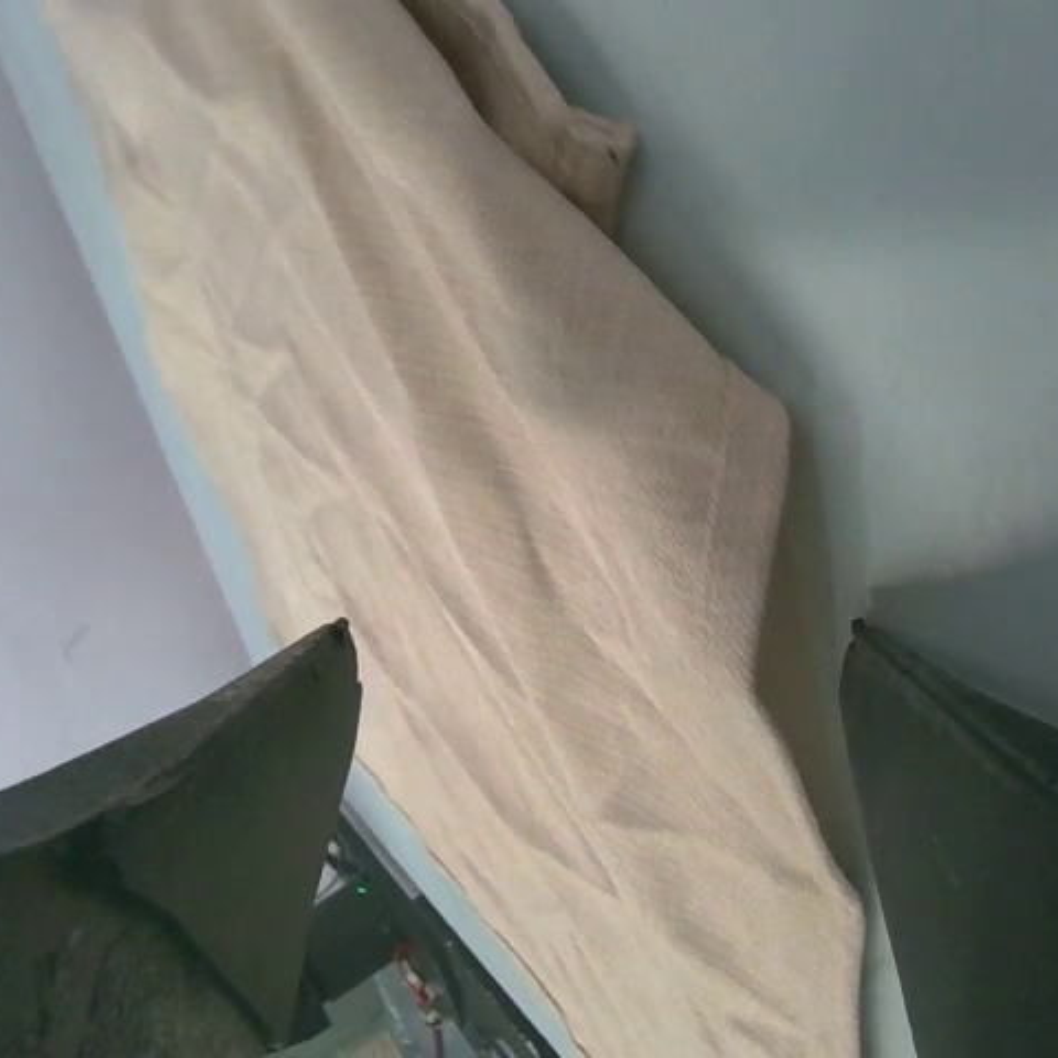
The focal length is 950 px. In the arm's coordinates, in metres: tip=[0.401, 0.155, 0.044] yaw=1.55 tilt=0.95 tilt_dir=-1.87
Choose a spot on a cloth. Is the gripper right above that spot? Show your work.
Cloth: pixel (488, 441)
Spot straight below the gripper: (667, 601)
Gap right in the picture ~ -0.087 m
Gap up in the picture ~ -0.021 m (as if seen from straight overhead; perspective puts the point's pixel above the landing spot)
Picture right, in the arm's axes = (cos(yaw), sin(yaw)) = (cos(1.55), sin(1.55)) = (0.021, 1.000)
Picture up, in the arm's axes = (-sin(yaw), cos(yaw)) = (-1.000, 0.021)
Move = gap right * picture right + gap up * picture up = -0.087 * (0.021, 1.000) + (-0.021) * (-1.000, 0.021) = (0.019, -0.087) m
New position = tip + move = (0.401, 0.155) + (0.019, -0.087) = (0.420, 0.068) m
Distance to move = sqrt(0.019**2 + (-0.087)**2) = 0.089 m
Lined up (within 0.02 m)? 0.089 >= 0.02, so no
